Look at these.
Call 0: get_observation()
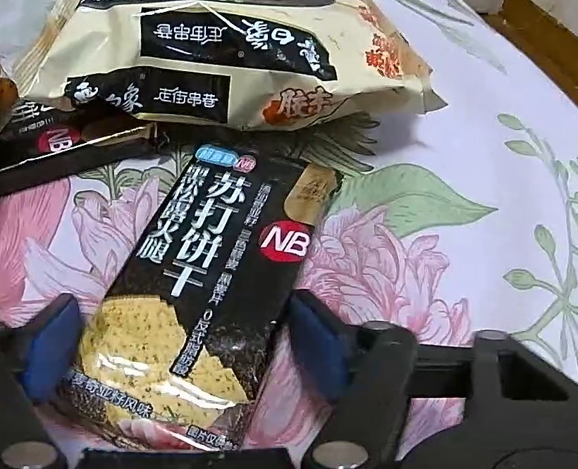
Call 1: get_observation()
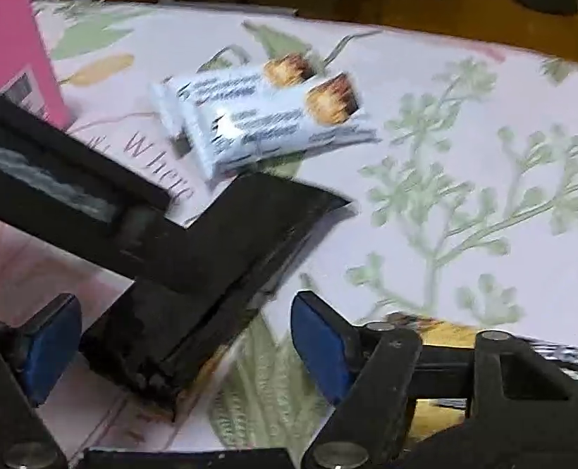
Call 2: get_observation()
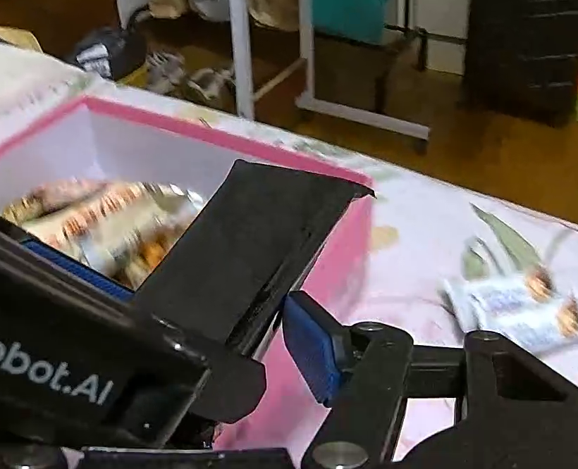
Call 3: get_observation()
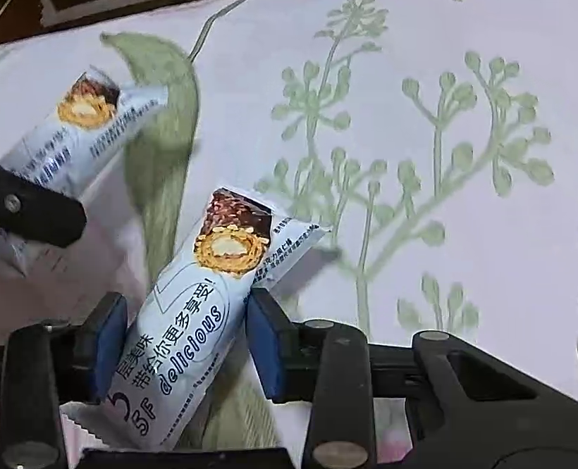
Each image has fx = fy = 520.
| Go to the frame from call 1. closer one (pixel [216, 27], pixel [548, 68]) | Pixel [548, 68]. |
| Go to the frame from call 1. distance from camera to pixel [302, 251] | 9 inches. |
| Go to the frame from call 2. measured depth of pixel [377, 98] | 56 inches. |
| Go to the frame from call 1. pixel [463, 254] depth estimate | 9 inches. |
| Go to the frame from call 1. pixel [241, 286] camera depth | 8 inches. |
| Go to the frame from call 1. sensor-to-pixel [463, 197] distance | 10 inches. |
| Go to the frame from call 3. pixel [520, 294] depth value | 7 inches. |
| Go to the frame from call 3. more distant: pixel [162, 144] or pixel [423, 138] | Pixel [162, 144]. |
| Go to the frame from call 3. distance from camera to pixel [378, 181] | 8 inches. |
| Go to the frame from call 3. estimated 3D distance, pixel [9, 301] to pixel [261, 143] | 5 inches. |
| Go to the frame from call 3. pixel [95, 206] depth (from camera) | 9 inches. |
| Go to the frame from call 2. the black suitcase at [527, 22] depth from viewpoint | 50 inches. |
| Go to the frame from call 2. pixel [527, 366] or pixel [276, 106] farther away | Pixel [276, 106]. |
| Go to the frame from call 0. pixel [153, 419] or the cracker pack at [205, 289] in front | Pixel [153, 419]. |
